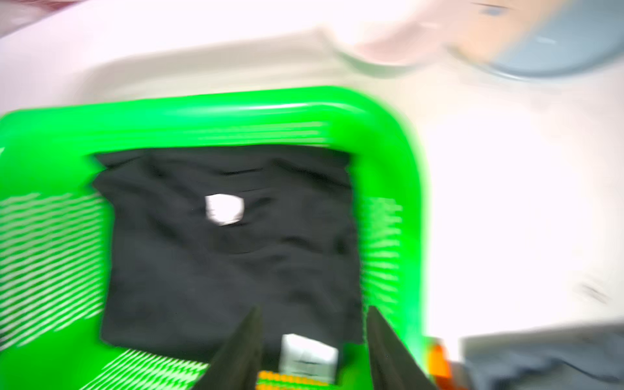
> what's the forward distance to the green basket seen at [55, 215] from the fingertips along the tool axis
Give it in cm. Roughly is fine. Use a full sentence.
In the gripper's forward direction, the gap from the tips to the green basket seen at [55, 215] measures 12 centimetres.
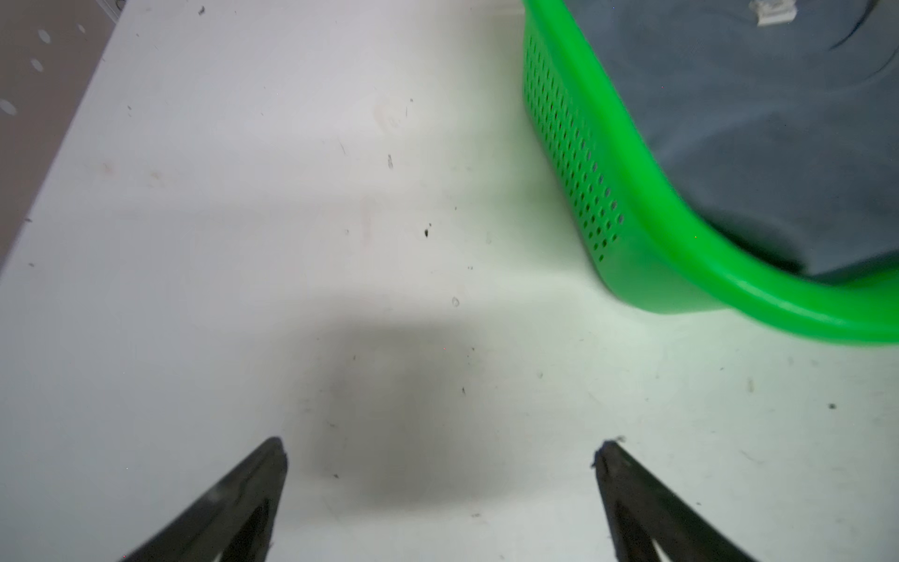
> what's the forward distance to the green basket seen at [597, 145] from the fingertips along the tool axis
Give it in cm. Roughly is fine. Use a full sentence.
In the gripper's forward direction, the gap from the tips to the green basket seen at [597, 145] measures 7 centimetres.
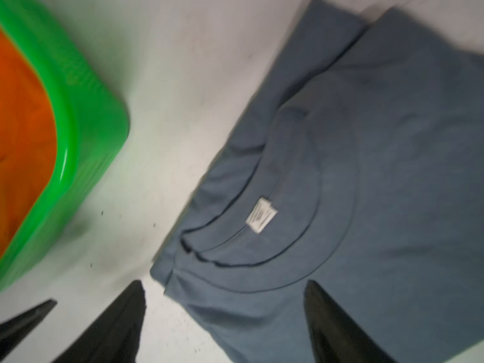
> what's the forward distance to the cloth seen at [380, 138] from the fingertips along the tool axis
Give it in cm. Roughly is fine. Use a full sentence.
In the gripper's forward direction, the gap from the tips to the cloth seen at [380, 138] measures 9 centimetres.
